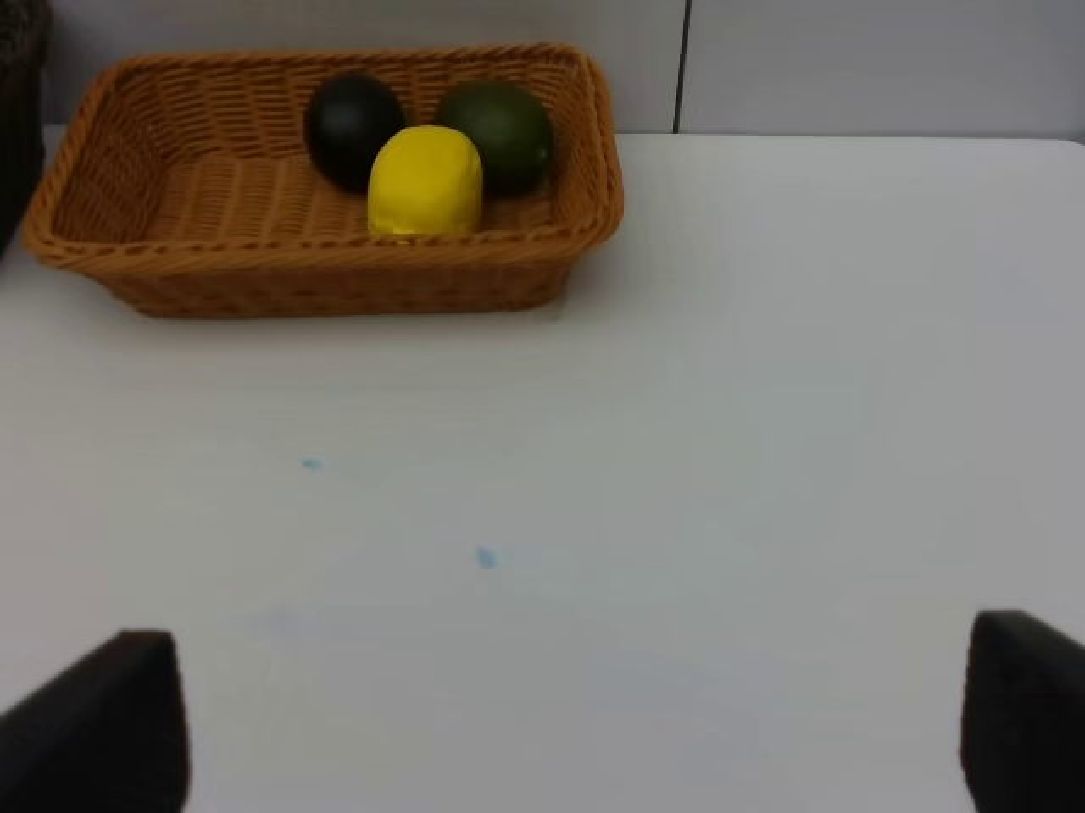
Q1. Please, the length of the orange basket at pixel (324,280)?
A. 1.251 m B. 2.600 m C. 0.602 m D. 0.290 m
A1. D

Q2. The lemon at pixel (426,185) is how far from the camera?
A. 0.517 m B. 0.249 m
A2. A

